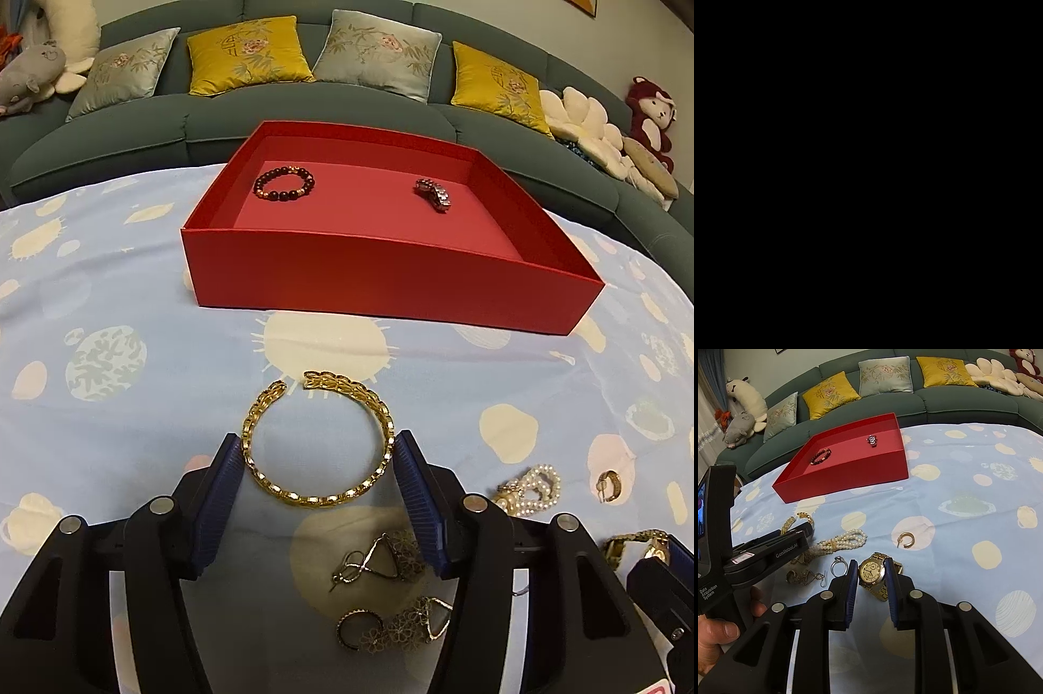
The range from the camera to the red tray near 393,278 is 6.2 inches.
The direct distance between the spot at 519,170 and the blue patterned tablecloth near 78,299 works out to 39.3 inches.
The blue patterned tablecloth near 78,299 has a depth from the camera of 6.3 inches.
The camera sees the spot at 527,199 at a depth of 9.2 inches.
